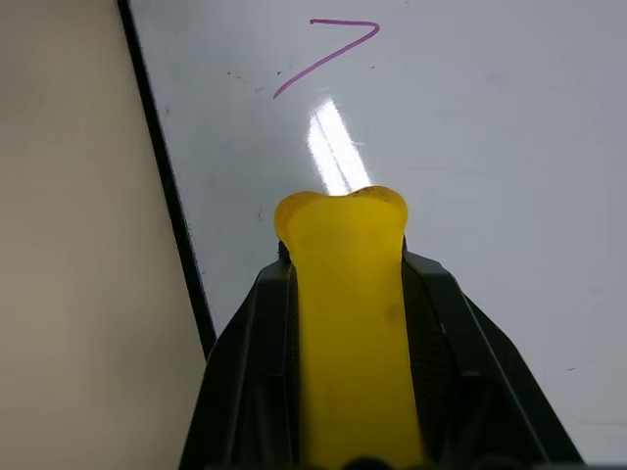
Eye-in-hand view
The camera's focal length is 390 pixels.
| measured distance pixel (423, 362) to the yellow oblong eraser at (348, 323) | 17 mm |
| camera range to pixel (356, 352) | 80 mm |
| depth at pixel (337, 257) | 90 mm |
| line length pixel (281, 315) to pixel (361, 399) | 23 mm |
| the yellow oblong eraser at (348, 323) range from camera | 83 mm |
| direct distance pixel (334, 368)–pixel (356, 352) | 6 mm |
